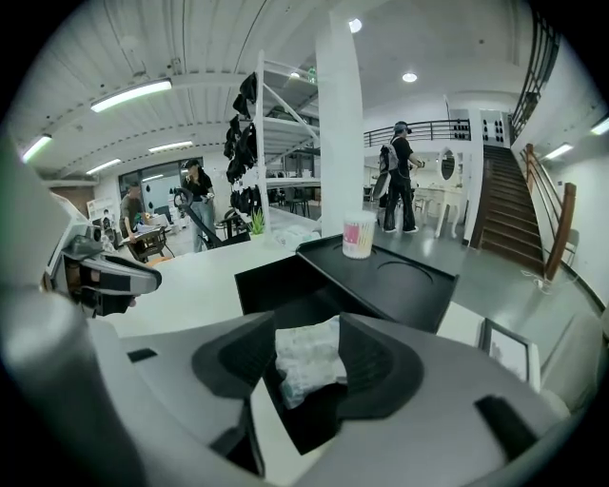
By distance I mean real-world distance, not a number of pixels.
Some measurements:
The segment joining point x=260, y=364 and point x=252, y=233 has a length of 46.0 cm.
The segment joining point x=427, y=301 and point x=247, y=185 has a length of 128.9 cm.
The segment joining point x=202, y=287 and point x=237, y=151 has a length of 109.7 cm.
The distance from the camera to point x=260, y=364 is 7.2 cm.
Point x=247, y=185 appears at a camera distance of 111.0 cm.
